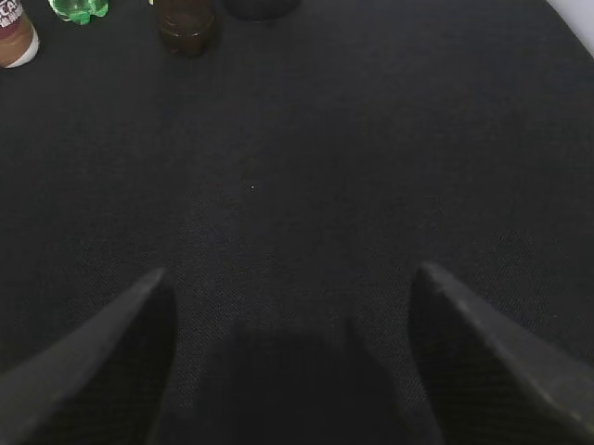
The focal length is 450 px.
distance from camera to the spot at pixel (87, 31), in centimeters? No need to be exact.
40 cm
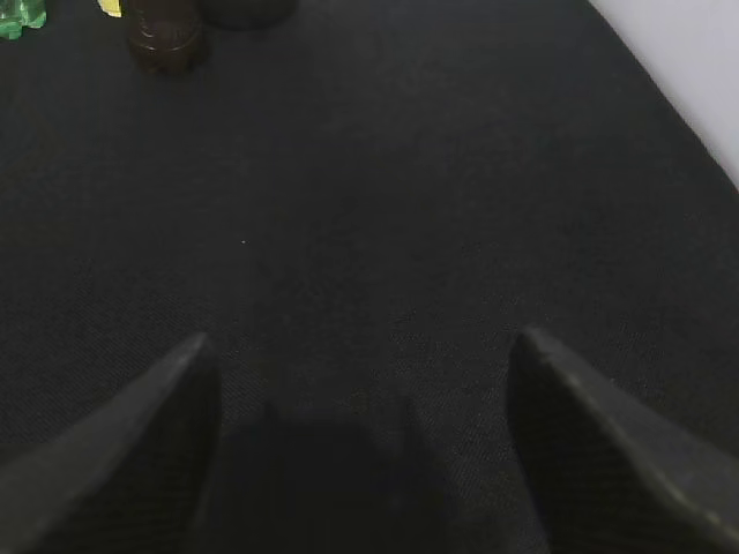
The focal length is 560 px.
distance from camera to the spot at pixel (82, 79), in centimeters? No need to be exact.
36 cm
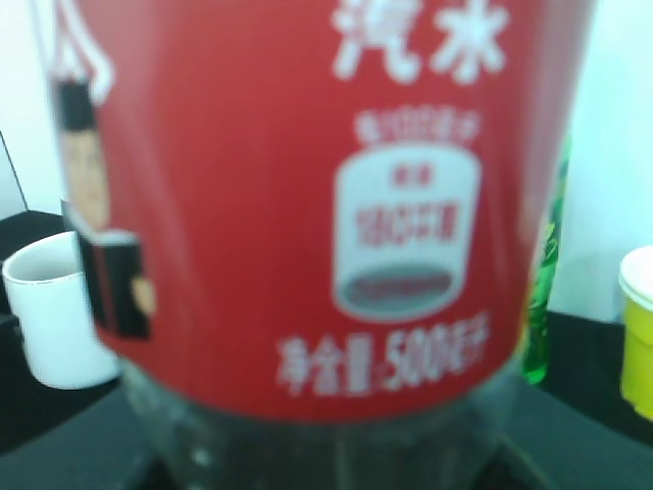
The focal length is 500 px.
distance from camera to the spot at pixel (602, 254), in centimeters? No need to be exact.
42 cm
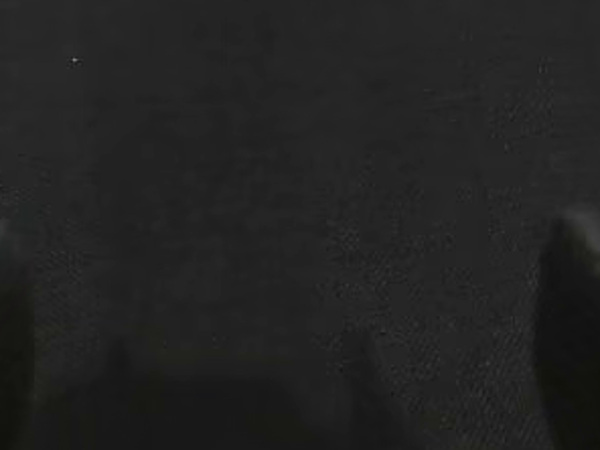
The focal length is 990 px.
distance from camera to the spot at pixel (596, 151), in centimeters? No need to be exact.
29 cm
